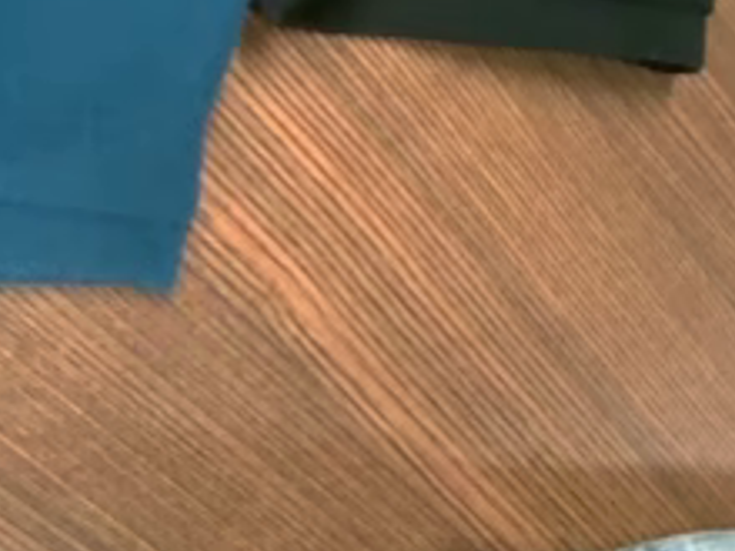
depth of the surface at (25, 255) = 21cm
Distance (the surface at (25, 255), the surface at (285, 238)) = 7cm
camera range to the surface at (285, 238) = 25cm
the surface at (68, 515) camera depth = 23cm
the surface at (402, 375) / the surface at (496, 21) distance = 9cm
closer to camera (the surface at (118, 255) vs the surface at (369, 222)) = the surface at (118, 255)
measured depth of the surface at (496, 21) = 26cm
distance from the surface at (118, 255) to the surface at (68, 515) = 6cm
